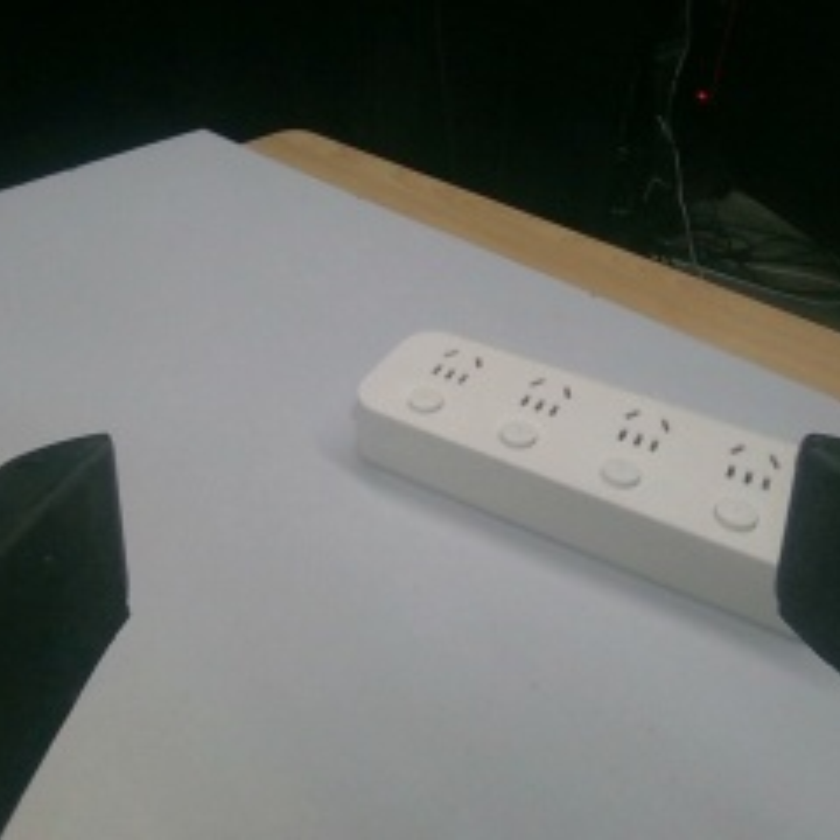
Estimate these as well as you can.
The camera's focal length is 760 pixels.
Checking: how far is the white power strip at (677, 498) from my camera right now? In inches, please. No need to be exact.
11
